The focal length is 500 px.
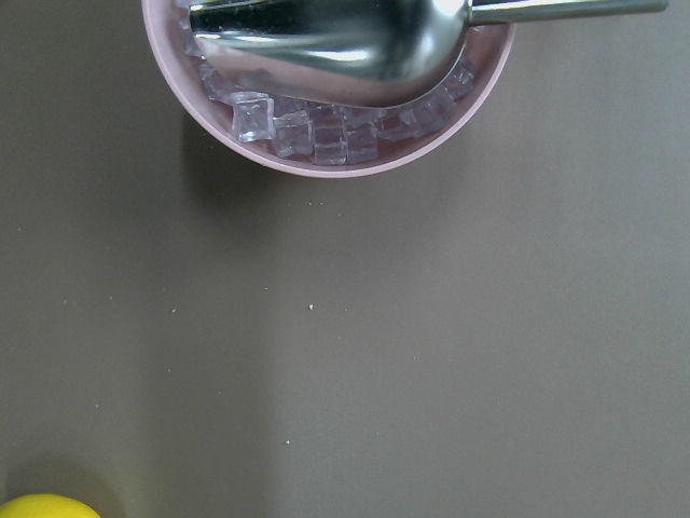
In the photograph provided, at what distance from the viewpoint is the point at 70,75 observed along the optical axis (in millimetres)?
357

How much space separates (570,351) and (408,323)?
12.3 centimetres

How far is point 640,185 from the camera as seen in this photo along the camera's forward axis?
1.215 ft

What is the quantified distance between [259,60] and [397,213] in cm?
14.5

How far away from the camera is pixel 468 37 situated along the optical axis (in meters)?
0.296

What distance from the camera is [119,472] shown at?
0.362 meters

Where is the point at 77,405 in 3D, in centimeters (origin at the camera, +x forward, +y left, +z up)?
(36.0, 19.5, -10.7)

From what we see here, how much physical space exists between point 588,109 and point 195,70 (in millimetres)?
278

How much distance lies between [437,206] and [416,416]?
6.10 inches

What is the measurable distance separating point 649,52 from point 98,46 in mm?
405

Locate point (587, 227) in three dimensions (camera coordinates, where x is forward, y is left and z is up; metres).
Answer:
(0.369, -0.178, 0.022)

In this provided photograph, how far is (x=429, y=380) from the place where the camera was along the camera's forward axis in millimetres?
368

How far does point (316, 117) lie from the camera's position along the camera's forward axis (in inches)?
12.06

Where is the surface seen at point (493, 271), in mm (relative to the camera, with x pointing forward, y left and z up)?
(368, -108, -10)

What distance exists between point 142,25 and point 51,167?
12.2 centimetres

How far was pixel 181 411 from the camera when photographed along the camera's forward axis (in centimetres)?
36.3

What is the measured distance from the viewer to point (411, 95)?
27.8 cm

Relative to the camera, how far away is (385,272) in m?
0.366
